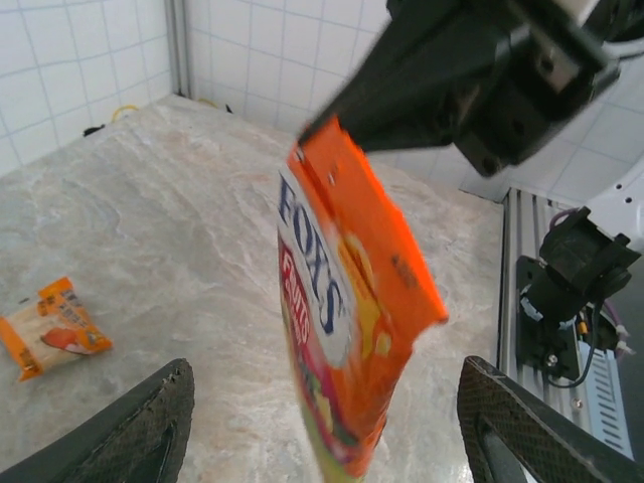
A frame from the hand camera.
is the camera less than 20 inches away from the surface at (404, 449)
yes
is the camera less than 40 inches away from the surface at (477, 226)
yes
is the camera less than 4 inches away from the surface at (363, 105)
no
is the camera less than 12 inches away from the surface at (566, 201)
no
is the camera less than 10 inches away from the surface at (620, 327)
no
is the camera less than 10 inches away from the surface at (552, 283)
no
